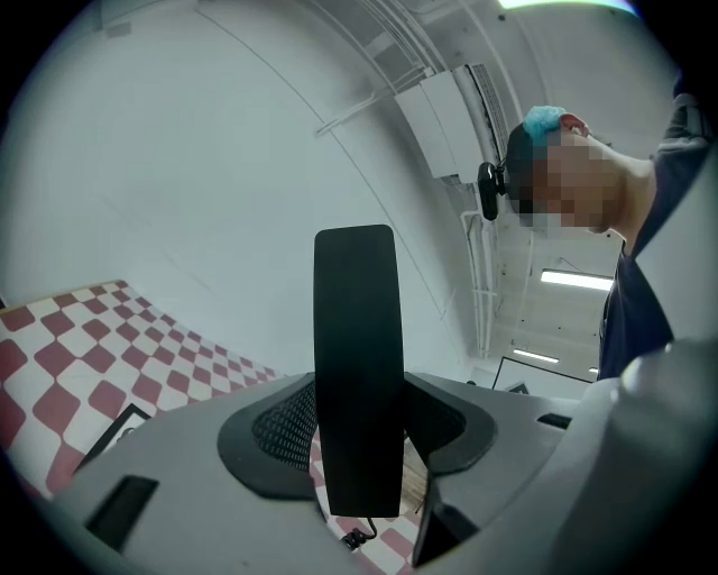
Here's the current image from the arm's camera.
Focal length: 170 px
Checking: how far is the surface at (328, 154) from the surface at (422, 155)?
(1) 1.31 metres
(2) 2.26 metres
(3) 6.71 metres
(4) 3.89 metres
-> 1
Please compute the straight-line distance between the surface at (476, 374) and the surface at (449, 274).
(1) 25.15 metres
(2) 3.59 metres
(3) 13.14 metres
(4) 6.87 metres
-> 2
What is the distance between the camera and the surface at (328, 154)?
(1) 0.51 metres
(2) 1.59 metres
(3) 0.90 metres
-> 3
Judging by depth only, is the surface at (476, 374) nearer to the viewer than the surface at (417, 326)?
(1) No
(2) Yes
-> 1
